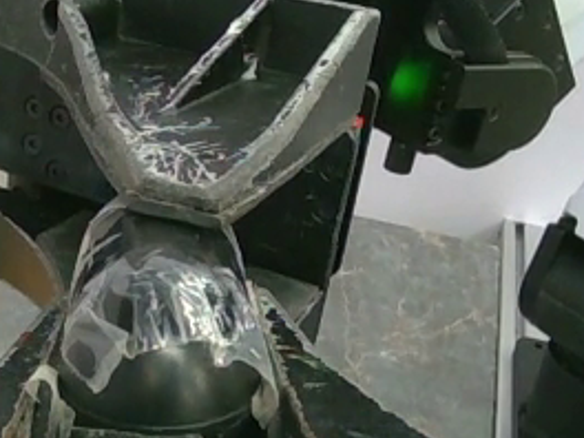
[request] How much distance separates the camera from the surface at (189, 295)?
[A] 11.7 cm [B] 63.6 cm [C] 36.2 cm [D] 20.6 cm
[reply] [A]
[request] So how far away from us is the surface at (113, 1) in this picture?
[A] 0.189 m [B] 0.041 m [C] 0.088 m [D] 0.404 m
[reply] [A]
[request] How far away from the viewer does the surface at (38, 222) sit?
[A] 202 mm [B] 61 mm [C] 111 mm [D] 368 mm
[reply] [A]
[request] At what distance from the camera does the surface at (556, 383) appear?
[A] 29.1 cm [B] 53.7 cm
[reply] [B]
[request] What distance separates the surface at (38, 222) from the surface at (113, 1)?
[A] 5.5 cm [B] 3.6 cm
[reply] [A]
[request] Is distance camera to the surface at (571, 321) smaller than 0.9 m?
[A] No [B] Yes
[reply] [B]
